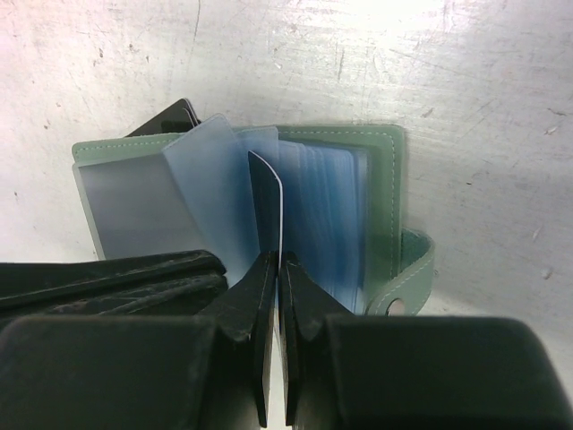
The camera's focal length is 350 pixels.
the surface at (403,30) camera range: 11.6 cm
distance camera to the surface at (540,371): 3.0 cm
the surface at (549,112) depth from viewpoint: 10.6 cm
